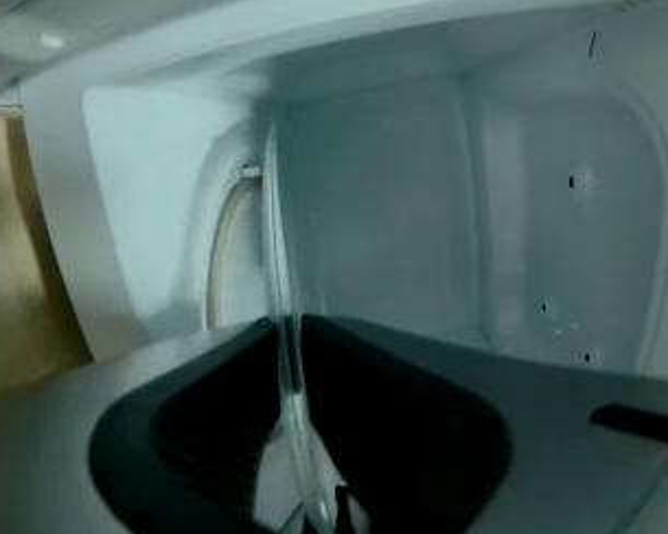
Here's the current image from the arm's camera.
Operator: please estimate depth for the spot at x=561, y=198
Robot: about 191 mm
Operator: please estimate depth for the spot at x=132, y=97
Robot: about 76 mm
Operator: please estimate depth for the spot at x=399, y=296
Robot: about 329 mm
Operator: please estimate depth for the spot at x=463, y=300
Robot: about 327 mm
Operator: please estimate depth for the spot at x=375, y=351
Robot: about 90 mm
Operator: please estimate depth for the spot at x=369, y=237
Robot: about 309 mm
